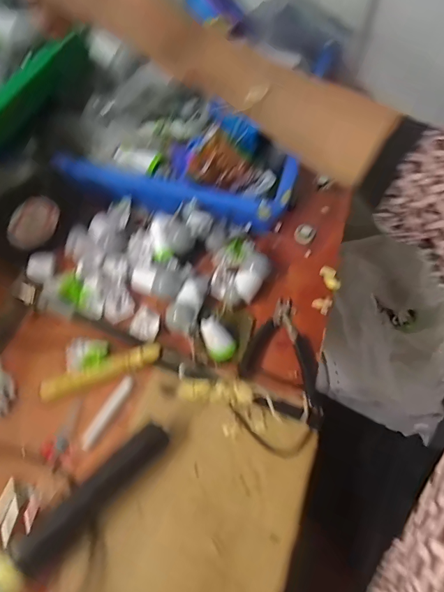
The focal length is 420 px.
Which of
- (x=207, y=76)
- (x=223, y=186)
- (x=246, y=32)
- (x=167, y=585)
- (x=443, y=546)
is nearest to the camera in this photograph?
(x=443, y=546)

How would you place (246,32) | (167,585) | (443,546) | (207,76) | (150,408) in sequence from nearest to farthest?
(443,546), (207,76), (167,585), (150,408), (246,32)

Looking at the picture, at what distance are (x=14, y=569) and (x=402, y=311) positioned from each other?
77.4 cm

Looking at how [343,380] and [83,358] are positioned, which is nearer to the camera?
[83,358]

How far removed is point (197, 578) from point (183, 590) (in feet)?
0.05

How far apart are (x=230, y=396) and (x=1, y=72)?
463mm

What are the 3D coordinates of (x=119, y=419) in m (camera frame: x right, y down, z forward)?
(-0.110, 0.134, 0.448)

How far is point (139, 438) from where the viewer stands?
16.31 inches

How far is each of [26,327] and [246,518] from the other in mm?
320

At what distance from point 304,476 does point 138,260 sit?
30.3 cm

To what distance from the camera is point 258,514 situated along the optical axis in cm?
39.9

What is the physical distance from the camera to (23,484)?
1.380ft

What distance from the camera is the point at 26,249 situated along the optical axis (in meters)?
0.51

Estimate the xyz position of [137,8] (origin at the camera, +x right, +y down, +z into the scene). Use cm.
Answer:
(-6.1, -20.8, 30.1)

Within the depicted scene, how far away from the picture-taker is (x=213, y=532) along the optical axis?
39.2 centimetres

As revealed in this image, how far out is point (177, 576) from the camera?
375mm

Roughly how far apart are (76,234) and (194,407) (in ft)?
0.91

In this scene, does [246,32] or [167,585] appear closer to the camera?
[167,585]

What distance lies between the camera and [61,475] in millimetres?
426

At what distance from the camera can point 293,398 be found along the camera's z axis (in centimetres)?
45.1

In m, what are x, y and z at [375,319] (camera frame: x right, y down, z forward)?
(0.285, 0.043, 0.772)

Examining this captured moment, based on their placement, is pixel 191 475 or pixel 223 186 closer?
pixel 191 475

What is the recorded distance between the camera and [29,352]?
1.557 ft
